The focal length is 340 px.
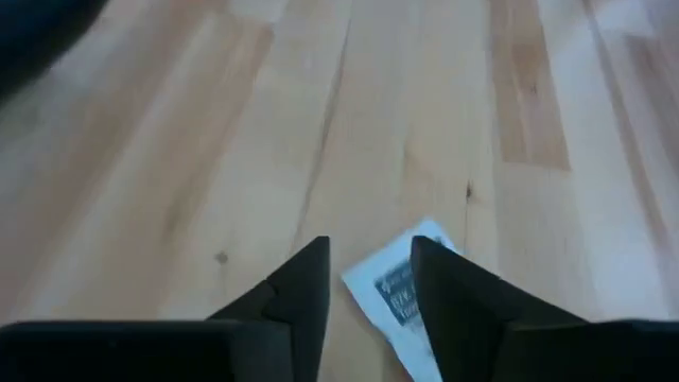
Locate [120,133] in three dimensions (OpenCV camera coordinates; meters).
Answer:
(-0.112, -0.031, 0.172)

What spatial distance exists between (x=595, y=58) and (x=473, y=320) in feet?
0.822

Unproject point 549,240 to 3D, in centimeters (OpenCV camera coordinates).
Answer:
(10.1, 2.2, 16.6)

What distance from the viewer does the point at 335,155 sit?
178 mm

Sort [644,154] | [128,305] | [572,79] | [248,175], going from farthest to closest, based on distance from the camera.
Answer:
[572,79] → [644,154] → [248,175] → [128,305]

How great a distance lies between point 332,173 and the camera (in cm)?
17.2

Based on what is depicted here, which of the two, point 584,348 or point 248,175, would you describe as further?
point 248,175

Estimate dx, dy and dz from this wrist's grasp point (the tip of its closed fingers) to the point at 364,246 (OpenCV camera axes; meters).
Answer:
(0.000, 0.005, 0.047)

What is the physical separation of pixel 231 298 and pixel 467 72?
0.187 m

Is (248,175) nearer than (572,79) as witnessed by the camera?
Yes

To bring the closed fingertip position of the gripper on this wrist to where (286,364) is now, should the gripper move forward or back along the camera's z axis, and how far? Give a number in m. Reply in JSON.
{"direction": "back", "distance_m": 0.054}

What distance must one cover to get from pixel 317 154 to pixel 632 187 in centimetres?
17.2

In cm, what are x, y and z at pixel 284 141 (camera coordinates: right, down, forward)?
(-3.0, -2.7, 17.8)

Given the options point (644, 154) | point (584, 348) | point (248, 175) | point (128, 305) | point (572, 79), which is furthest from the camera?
point (572, 79)

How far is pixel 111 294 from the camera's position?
13.8 cm

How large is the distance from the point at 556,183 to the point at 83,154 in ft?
0.791

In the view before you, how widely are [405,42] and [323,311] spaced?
191mm

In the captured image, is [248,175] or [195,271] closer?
[195,271]

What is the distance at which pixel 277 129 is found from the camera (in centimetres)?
18.2

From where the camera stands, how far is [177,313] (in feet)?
0.450

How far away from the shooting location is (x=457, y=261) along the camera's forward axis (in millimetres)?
86

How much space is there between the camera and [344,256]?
0.154 meters

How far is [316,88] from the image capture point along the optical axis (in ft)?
0.645

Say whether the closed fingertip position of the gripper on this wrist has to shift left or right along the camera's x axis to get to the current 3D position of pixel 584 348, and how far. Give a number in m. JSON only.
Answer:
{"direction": "right", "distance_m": 0.019}

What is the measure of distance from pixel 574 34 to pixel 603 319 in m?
0.199

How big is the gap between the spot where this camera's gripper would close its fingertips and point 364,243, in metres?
0.048

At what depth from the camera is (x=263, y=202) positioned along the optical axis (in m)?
0.162
